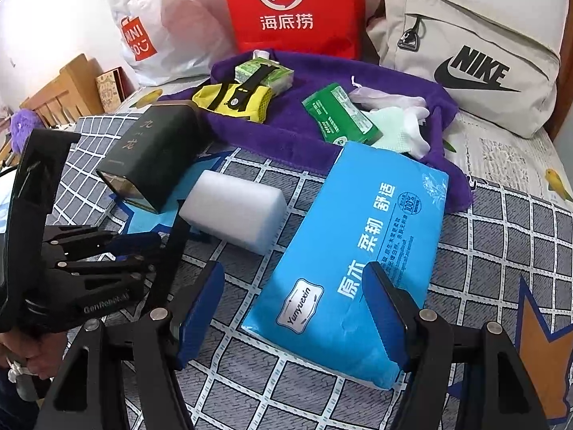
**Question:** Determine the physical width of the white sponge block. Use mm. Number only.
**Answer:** 51

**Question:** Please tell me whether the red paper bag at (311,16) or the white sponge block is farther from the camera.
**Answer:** red paper bag

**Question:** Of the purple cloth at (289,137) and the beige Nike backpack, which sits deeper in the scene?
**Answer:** beige Nike backpack

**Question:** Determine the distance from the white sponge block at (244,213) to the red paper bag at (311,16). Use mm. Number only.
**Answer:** 331

